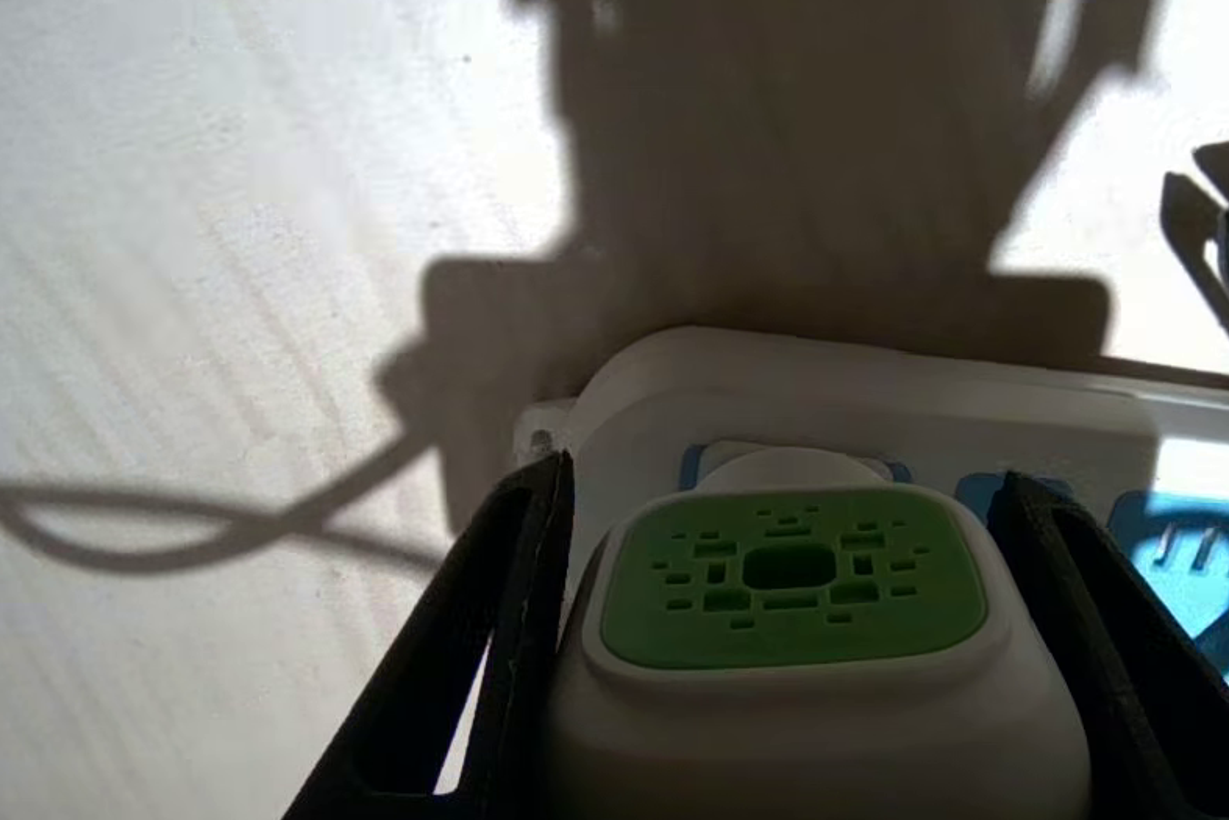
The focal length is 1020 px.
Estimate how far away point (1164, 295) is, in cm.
17.5
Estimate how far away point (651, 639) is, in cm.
9.1
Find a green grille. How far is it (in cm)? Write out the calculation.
Location: (769, 580)
Opposite edges: (609, 586), (976, 572)
Size in the image = sqrt((976 - 609)**2 + (586 - 572)**2) = 367 px
True size ~ 3.5 cm
Depth = focal length * true size / size in the image = 1020 * 3.5 / 367 = 9.7 cm
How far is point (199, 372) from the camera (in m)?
0.182
